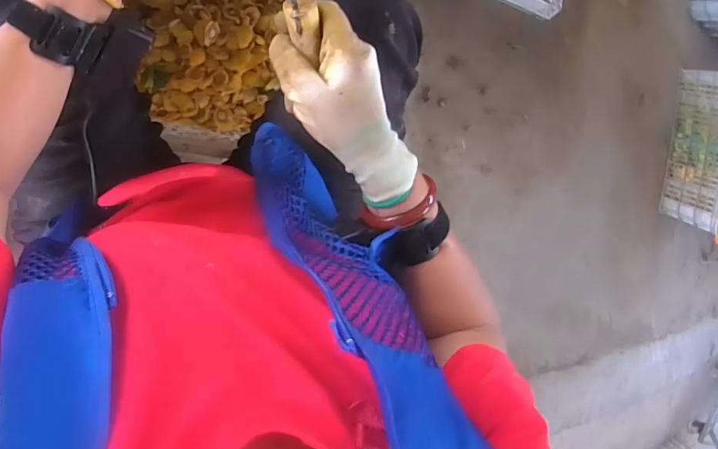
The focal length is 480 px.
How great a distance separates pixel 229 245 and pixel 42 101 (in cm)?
16.8

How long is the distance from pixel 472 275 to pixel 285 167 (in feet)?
0.647

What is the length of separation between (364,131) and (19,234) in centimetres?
39.5

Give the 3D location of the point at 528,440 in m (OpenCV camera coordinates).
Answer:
(0.104, 0.121, 0.241)

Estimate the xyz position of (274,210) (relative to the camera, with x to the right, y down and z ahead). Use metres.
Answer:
(-0.072, -0.012, 0.400)

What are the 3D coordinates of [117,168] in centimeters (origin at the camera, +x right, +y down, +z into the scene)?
(-23.6, -5.4, 42.3)

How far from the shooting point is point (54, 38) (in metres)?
0.250

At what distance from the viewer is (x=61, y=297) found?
0.196 meters

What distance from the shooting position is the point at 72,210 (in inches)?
13.95

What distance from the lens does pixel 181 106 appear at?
0.747m

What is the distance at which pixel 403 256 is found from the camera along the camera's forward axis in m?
0.389

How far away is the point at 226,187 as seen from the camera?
1.361ft

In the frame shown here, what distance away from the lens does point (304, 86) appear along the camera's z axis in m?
0.319

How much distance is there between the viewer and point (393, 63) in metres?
0.480

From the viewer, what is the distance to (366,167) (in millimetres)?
354
